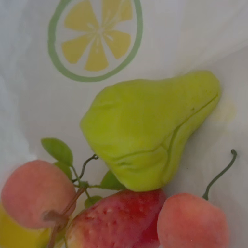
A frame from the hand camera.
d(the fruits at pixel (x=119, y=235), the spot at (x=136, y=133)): 2.0 in.
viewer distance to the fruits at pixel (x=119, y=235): 4.4 in.
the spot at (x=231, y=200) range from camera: 4.7 in.
